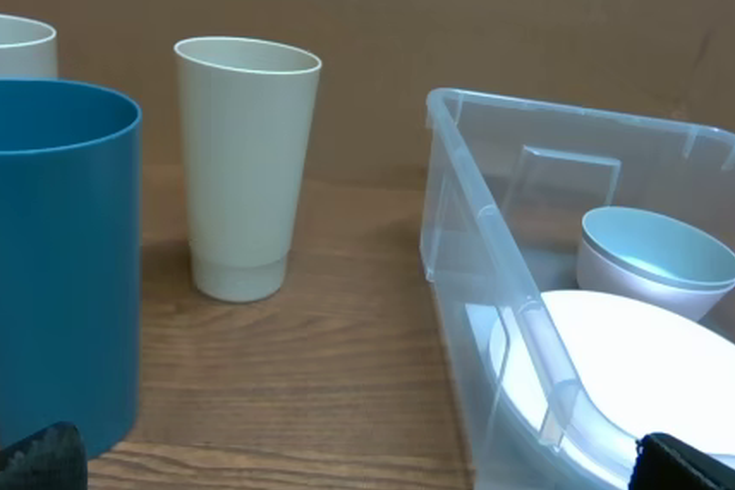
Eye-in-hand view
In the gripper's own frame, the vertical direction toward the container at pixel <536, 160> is down.
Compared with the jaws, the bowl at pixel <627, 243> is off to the right.
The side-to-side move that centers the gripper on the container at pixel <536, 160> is 151 millimetres to the right.
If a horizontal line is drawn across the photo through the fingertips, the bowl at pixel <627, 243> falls above it.
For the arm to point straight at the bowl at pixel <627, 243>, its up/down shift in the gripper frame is 118 millimetres down.
